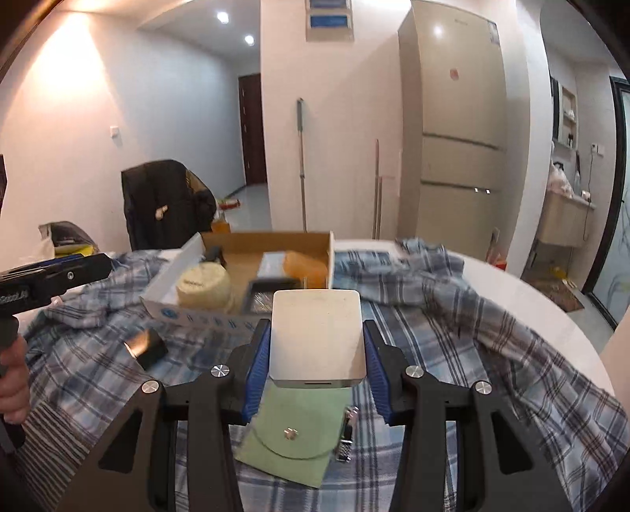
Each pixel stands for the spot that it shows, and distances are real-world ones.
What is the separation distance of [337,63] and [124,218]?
80.02 inches

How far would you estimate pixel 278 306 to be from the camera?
118 mm

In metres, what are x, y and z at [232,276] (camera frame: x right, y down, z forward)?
(-0.123, 0.021, 0.351)

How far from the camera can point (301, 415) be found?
0.553 feet

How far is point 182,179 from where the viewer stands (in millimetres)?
1262

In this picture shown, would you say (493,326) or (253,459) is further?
(493,326)

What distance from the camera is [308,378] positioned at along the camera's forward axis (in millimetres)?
98

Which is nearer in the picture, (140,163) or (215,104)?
(140,163)

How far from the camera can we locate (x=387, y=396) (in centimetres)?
6.6

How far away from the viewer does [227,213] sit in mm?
2951

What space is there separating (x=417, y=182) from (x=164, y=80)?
8.708ft

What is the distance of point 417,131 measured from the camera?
103.8cm

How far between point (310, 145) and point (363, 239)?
30.83 inches

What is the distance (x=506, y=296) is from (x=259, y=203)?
3224 millimetres

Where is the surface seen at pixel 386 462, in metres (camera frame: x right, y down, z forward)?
(0.055, 0.152, 0.131)

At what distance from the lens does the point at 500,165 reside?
943 mm

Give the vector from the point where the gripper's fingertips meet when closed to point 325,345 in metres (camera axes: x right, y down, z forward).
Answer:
(0.004, 0.001, -0.023)

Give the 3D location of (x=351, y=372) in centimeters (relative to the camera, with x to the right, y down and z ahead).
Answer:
(1.6, 4.9, 9.9)

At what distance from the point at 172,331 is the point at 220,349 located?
0.244 ft

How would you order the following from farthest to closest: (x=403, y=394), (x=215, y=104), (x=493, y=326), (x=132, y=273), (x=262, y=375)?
(x=215, y=104)
(x=132, y=273)
(x=493, y=326)
(x=262, y=375)
(x=403, y=394)

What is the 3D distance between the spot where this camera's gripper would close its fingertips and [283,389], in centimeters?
10.1

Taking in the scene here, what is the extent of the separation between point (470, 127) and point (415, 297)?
1155 millimetres

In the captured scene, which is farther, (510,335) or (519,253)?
(519,253)

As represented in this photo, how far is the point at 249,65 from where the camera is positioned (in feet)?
10.20

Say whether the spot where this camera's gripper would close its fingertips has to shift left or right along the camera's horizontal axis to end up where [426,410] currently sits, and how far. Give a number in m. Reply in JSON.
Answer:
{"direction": "right", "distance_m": 0.031}

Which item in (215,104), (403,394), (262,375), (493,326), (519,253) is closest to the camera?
(403,394)

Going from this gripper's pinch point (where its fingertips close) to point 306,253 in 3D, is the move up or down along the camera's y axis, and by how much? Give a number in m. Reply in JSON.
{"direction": "up", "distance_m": 0.051}
